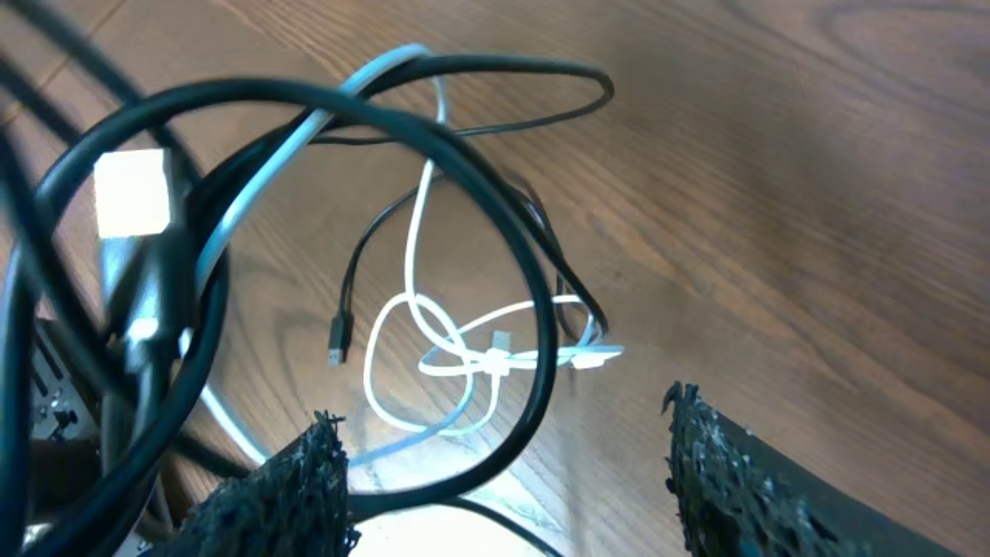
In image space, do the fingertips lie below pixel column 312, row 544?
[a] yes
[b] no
[b] no
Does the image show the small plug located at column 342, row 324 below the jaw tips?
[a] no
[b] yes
[a] no
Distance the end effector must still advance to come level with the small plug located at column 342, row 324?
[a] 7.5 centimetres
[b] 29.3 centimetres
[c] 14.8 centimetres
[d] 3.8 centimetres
[b] 29.3 centimetres
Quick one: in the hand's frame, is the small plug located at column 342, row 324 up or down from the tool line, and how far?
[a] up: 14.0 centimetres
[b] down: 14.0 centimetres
[b] down: 14.0 centimetres
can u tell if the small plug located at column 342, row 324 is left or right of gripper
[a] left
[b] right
[a] left
